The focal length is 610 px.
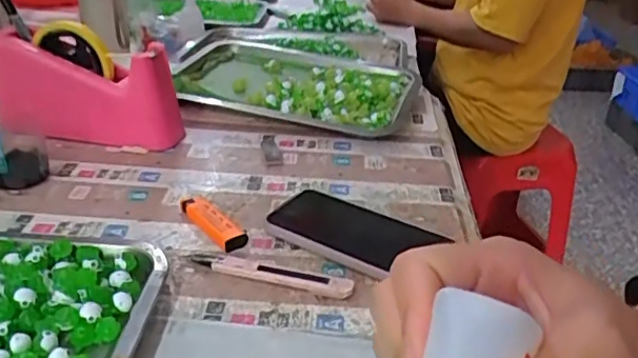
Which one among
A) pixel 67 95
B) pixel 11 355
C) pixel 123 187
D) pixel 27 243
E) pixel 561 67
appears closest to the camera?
pixel 11 355

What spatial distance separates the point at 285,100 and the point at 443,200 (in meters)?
0.256

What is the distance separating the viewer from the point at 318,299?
45.9cm

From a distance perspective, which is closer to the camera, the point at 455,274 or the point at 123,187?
the point at 455,274

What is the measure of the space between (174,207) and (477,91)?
33.36 inches

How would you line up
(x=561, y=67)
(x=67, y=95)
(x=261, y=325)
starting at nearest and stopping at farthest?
(x=261, y=325) → (x=67, y=95) → (x=561, y=67)

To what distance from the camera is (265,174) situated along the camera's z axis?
2.074 feet

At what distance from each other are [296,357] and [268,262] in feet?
0.349

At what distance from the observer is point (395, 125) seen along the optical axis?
716mm

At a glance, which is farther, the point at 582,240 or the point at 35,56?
the point at 582,240

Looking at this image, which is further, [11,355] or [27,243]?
[27,243]

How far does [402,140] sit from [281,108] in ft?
0.499

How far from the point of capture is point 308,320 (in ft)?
1.440

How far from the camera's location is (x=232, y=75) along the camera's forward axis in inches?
33.32

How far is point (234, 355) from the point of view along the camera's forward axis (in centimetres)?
40.5

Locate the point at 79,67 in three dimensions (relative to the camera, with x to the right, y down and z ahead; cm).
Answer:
(-25.4, -11.8, 64.3)

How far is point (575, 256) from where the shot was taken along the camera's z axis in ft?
6.625

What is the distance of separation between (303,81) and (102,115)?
25.8cm

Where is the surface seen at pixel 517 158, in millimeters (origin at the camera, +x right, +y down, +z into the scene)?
(450, -47, 1374)

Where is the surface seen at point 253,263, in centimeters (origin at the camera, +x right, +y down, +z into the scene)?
(-5.3, 6.8, 48.5)

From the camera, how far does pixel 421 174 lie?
650mm

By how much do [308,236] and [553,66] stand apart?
35.32 inches

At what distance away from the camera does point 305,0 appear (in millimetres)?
1480
